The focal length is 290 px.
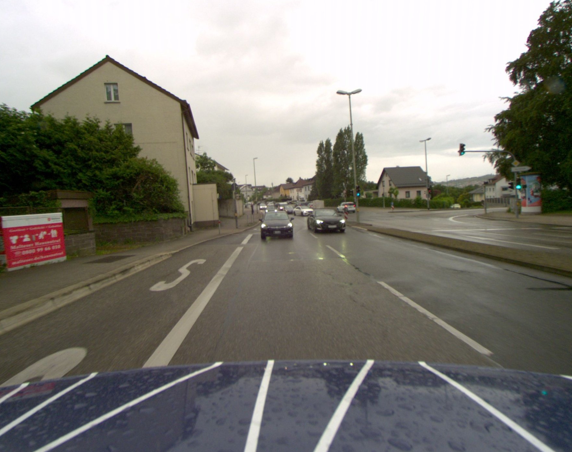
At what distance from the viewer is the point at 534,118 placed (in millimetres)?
24400

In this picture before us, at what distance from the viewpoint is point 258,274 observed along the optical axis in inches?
306

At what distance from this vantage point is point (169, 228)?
15.8 metres

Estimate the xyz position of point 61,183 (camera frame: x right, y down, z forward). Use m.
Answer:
(-12.20, -2.28, 15.19)

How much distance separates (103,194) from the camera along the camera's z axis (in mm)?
14551

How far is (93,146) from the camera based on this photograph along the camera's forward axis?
50.1ft

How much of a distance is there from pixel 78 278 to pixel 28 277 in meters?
1.68

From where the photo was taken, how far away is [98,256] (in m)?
11.4

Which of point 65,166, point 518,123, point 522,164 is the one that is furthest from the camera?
point 518,123

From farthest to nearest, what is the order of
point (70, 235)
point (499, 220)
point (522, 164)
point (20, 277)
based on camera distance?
point (522, 164)
point (499, 220)
point (70, 235)
point (20, 277)

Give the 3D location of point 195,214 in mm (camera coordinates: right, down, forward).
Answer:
(-7936, -973, 25053)

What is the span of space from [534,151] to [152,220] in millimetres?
32811

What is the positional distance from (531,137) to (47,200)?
34062mm

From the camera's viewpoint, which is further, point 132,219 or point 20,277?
point 132,219

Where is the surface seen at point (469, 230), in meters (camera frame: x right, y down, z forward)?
(10.32, 0.21, 17.32)

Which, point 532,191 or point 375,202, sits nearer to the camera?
point 532,191

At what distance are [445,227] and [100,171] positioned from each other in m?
21.4

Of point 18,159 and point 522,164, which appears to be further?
point 522,164

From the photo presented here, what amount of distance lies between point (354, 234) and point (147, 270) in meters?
11.7

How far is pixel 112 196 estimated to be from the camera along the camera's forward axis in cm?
1580

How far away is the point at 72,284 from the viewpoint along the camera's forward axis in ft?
21.6

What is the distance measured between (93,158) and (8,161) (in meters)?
3.71

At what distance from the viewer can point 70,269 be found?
8.47 meters
